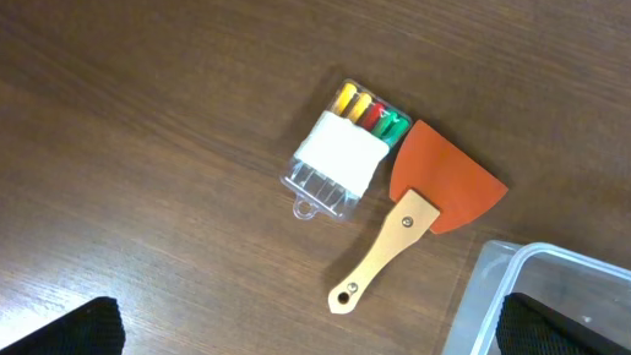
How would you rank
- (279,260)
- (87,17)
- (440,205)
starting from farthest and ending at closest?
(87,17) → (279,260) → (440,205)

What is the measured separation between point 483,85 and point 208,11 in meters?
0.271

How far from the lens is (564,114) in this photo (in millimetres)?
353

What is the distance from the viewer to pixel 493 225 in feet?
1.173

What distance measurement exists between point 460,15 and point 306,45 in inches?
5.67

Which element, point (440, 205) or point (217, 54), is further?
point (217, 54)

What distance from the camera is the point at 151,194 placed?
390mm

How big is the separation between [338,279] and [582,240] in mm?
219

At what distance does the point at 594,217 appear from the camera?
0.349 metres

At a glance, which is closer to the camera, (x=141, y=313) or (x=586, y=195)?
(x=586, y=195)

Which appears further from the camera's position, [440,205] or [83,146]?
[83,146]

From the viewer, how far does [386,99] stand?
36.9 centimetres

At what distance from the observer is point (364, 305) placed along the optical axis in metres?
0.367

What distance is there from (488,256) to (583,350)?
12.29 inches

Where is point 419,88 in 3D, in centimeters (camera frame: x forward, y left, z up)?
(36.7, -9.6, 8.2)

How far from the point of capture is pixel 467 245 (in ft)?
1.178

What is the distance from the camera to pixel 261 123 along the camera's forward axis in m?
0.381

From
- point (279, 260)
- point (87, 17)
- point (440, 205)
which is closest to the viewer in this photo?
point (440, 205)

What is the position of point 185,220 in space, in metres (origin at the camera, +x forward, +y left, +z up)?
(0.386, 0.126, -0.042)

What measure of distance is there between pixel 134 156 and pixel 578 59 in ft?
1.397

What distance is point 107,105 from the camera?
397 millimetres

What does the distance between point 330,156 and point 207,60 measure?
0.159 m

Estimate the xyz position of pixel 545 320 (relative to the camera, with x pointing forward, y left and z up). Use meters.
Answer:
(0.078, -0.045, -0.028)
